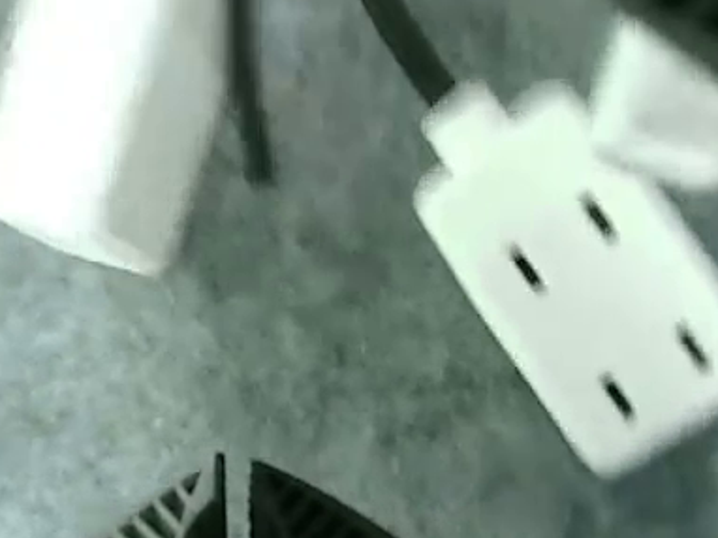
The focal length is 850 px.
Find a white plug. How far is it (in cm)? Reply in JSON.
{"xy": [585, 271], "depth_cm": 11.9}
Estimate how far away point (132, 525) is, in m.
0.11
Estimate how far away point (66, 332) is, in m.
0.15
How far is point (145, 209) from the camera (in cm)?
13.0
